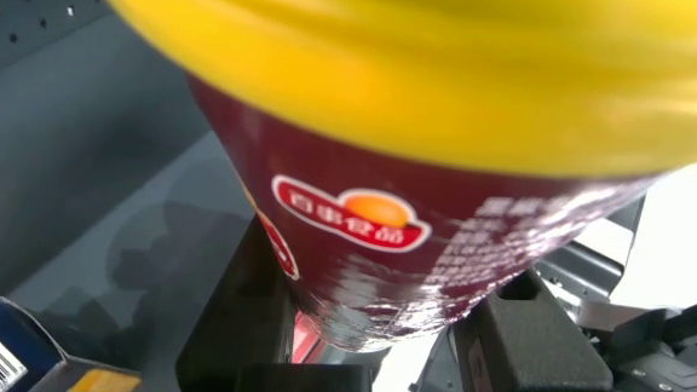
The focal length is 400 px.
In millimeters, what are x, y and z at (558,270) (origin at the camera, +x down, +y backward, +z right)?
(90, -481, 252)

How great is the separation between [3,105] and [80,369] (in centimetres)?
23.4

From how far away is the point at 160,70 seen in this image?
31.3 centimetres

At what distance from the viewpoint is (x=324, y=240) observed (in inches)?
2.14

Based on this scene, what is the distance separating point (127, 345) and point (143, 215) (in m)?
0.079

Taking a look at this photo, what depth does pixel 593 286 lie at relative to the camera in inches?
18.71

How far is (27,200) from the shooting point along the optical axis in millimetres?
237

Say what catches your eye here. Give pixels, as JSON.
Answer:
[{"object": "maroon can", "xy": [435, 183]}]

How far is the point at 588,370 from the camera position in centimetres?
7.0

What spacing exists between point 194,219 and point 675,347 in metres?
0.367

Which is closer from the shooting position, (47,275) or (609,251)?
(47,275)

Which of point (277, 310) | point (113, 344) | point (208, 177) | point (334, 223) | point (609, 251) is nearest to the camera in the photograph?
point (334, 223)

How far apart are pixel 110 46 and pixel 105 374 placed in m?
0.271

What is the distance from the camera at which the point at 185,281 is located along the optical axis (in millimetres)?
232

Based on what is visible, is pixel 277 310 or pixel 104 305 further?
pixel 104 305

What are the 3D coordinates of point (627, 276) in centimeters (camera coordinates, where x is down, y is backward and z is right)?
(9.4, -46.4, 32.3)

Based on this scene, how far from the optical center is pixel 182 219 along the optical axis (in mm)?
251

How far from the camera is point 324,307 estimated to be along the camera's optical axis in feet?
0.266
